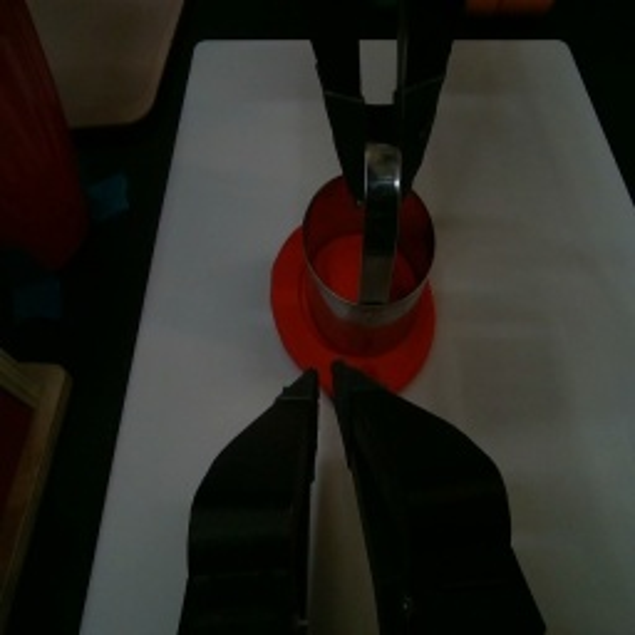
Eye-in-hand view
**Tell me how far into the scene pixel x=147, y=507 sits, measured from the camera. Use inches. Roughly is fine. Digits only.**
6

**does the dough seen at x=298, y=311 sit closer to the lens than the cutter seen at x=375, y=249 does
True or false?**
False.

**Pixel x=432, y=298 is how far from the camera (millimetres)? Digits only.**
181

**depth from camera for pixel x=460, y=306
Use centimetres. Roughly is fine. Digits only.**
19

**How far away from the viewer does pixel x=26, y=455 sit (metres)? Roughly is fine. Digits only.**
0.16

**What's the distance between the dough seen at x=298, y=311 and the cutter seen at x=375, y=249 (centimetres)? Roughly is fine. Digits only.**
5

